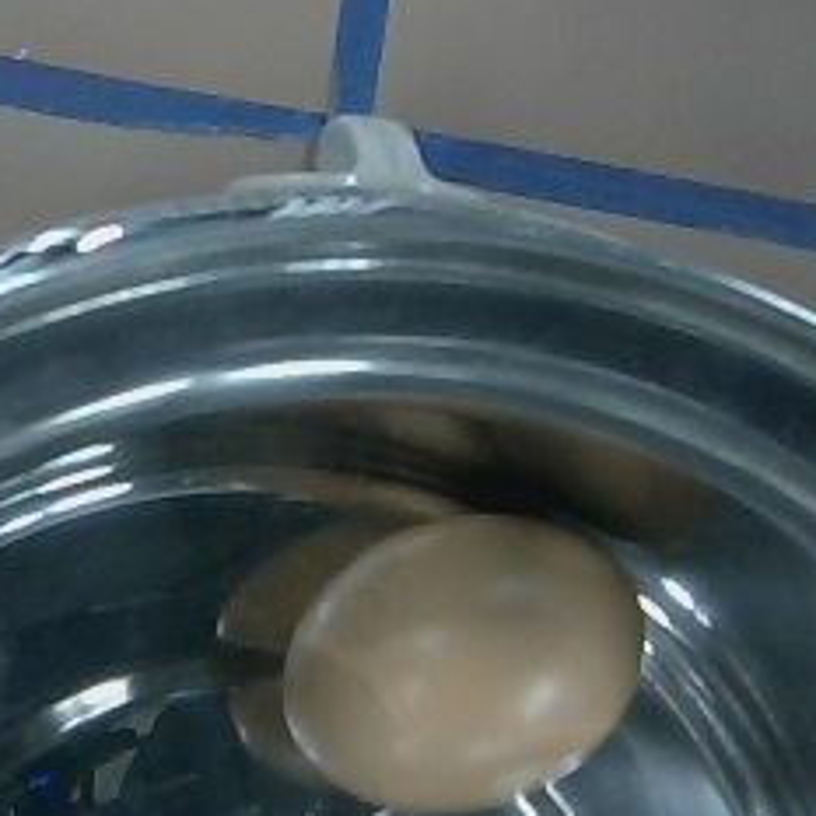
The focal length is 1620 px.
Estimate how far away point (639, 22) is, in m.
0.334
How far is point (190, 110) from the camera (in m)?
0.314
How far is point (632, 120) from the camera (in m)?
0.331
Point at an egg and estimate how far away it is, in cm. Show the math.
Location: (464, 656)
Edge pixels: (285, 663), (639, 663)
Size in pixels = 639 - 285 = 354 px
Actual size ≈ 5.2 cm
Distance from the camera = focal length · actual size / size in pixels = 1620 · 5.2 / 354 = 23.8 cm
